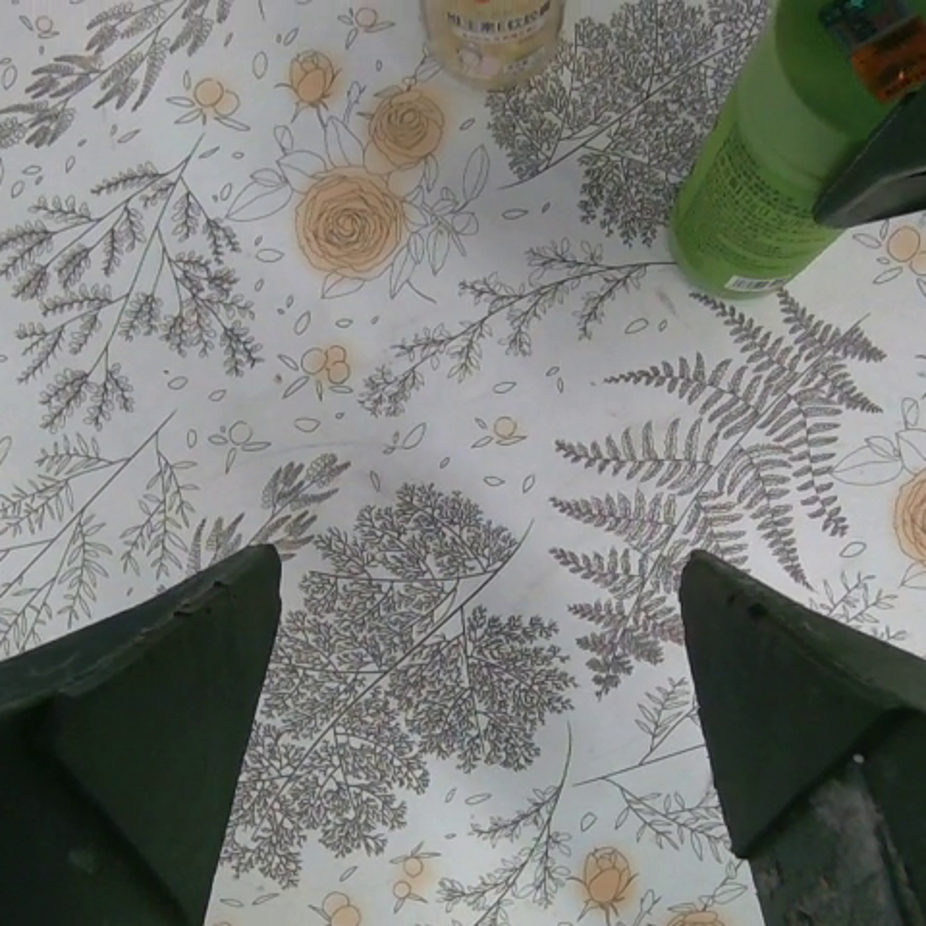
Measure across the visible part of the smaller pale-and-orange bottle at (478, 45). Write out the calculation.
Physical size ~ 4.4 cm
Edges: (429, 45), (556, 45)
Apparent size = 556 - 429 = 127 px
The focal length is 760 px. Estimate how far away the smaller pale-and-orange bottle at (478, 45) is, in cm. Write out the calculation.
Distance = focal length * physical size / apparent size = 760 * 4.4 / 127 = 26.3 cm
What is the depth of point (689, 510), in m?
0.264
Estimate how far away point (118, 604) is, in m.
0.268
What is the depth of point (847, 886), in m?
0.082
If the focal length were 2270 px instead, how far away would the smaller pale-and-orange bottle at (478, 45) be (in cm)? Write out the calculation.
Distance = focal length * physical size / apparent size = 2270 * 4.4 / 127 = 78.6 cm
